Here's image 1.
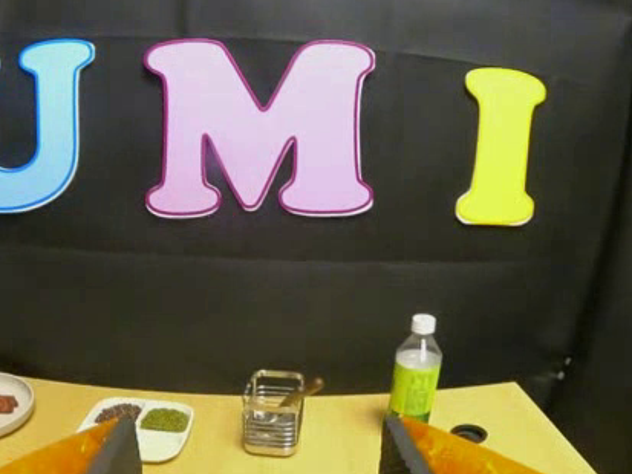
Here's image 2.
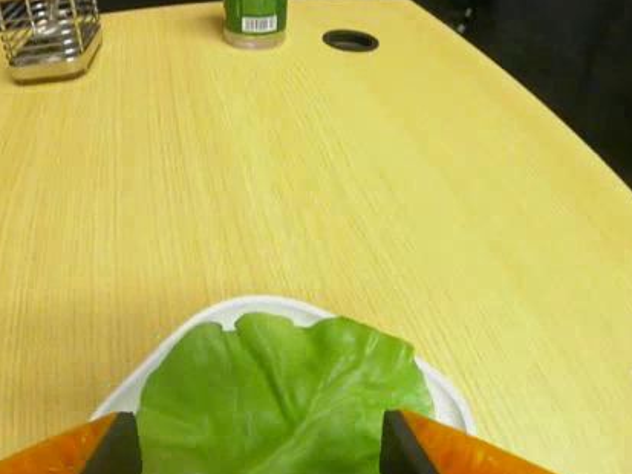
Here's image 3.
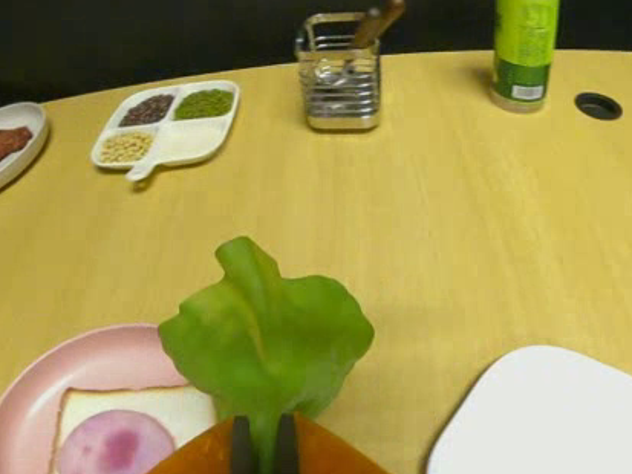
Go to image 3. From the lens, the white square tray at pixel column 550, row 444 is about 24.3 cm away.
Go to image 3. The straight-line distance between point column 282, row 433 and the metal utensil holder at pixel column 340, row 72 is 39.6 cm.
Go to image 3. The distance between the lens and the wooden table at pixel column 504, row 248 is 36.8 cm.
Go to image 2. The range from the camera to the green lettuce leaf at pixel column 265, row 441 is 16.4 cm.
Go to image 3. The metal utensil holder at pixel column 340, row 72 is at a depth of 44.6 cm.
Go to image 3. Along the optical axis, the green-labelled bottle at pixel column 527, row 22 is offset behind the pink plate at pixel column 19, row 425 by 13.6 cm.
